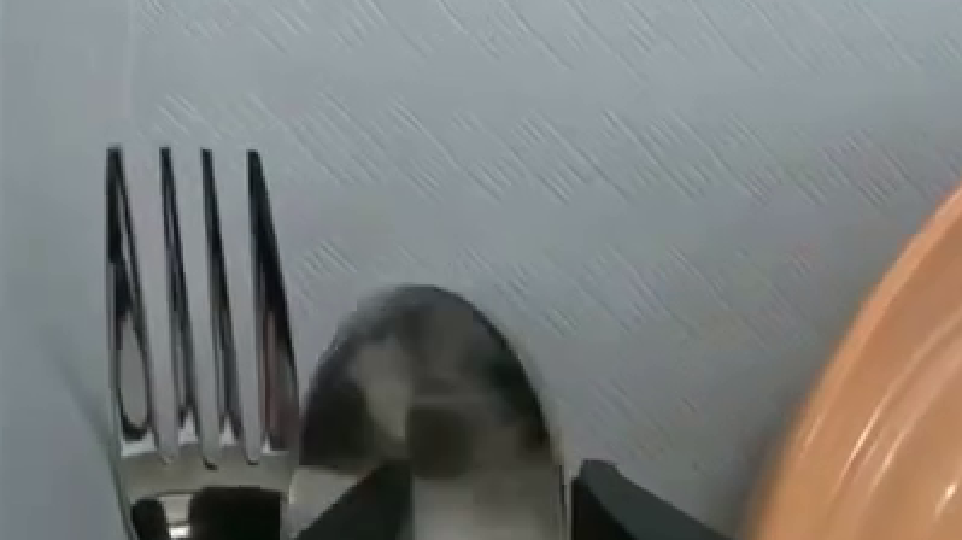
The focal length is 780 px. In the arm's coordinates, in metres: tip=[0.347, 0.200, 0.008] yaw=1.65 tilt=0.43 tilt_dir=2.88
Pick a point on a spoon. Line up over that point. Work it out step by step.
Spoon: pixel (430, 442)
Going straight down, the gripper lands at: (486, 489)
Gap right in the image ≈ -0.009 m
Gap up in the image ≈ 0.008 m
Image right, in the arm's axes = (cos(yaw), sin(yaw)) = (cos(1.65), sin(1.65)) = (-0.079, 0.997)
Image up, in the arm's axes = (-sin(yaw), cos(yaw)) = (-0.997, -0.079)
Move = gap right × image right + gap up × image up = -0.009 × (-0.079, 0.997) + 0.008 × (-0.997, -0.079) = (-0.007, -0.010) m
New position = tip + move = (0.347, 0.200) + (-0.007, -0.010) = (0.340, 0.190) m
Length of the move = √((-0.007)² + (-0.010)²) = 0.012 m
Lined up before the move (within 0.02 m)? 0.012 < 0.02, so yes
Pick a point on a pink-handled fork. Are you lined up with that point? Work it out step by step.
Pink-handled fork: pixel (223, 519)
Going straight down, the gripper lands at: (486, 489)
Gap right in the image ≈ -0.042 m
Gap up in the image ≈ -0.005 m
Image right, in the arm's axes = (cos(yaw), sin(yaw)) = (cos(1.65), sin(1.65)) = (-0.079, 0.997)
Image up, in the arm's axes = (-sin(yaw), cos(yaw)) = (-0.997, -0.079)
Move = gap right × image right + gap up × image up = -0.042 × (-0.079, 0.997) + (-0.005) × (-0.997, -0.079) = (0.008, -0.041) m
New position = tip + move = (0.347, 0.200) + (0.008, -0.041) = (0.355, 0.159) m
Length of the move = √(0.008² + (-0.041)²) = 0.042 m
Lined up (within 0.02 m)? 0.042 ≥ 0.02, so no
